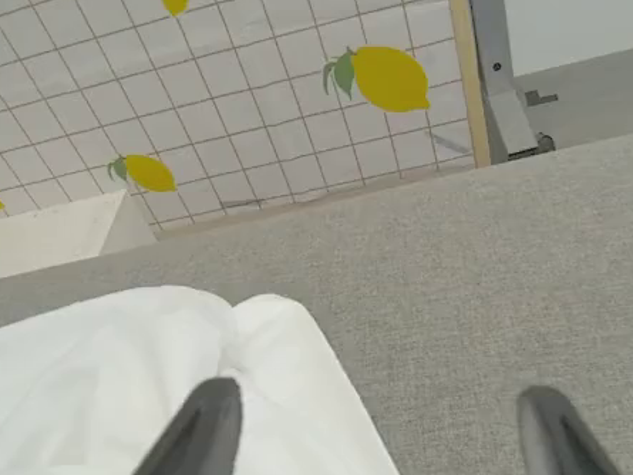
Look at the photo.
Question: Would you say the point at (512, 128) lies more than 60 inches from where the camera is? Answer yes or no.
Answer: no

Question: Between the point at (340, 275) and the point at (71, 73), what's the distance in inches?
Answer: 25.1 inches

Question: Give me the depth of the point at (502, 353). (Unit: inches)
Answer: 10.5 inches

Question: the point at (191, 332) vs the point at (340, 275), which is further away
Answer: the point at (340, 275)

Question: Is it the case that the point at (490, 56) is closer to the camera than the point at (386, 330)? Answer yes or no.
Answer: no

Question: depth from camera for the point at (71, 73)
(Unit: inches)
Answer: 34.1 inches

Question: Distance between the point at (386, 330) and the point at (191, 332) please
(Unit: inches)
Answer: 3.2 inches

